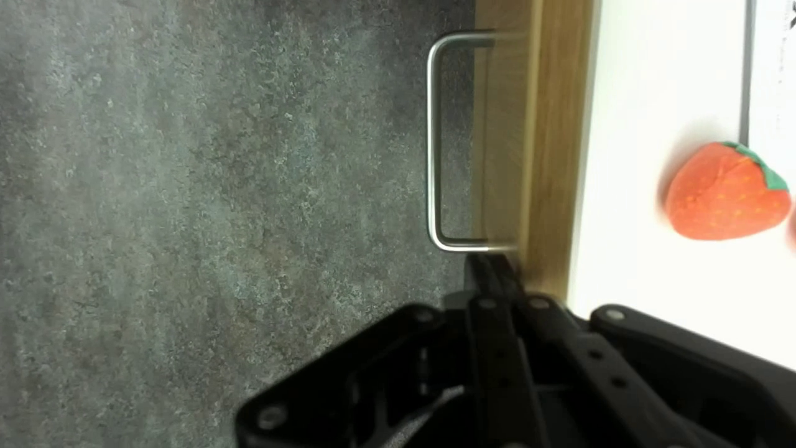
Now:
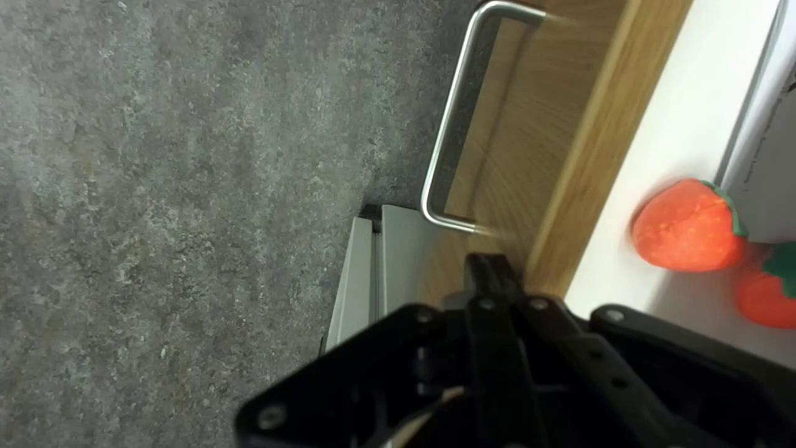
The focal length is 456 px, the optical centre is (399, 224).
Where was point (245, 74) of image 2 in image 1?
[403, 147]
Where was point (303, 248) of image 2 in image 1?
hidden
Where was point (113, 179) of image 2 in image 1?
[301, 270]
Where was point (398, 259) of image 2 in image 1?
hidden
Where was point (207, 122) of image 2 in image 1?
[375, 199]
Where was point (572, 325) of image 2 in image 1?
on the gripper
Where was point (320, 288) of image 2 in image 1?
hidden
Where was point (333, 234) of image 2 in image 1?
hidden
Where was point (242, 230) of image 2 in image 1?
[422, 291]
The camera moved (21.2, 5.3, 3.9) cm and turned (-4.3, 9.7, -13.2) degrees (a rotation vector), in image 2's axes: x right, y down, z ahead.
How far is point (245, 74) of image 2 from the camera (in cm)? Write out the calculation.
Same point in image 1: (403, 147)
Lens distortion: small
With the camera's turn undone = (403, 147) rotated by (4.3, -9.7, 13.2) degrees = (347, 105)
Disparity in x = 347 - 245 = 102 px
Pixels from centre = 347 - 399 = -52 px
Depth = (focal length · move right - pixels from centre · move ahead) / disparity = (456 · 21.2 - (-52) · 3.9) / 102 = (9667.2 - (-202.8)) / 102 = 9870 / 102 = 96.8 cm
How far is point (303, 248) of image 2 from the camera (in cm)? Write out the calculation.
Same point in image 1: hidden, so can't triangulate
Depth by eye ≈ 110.6 cm
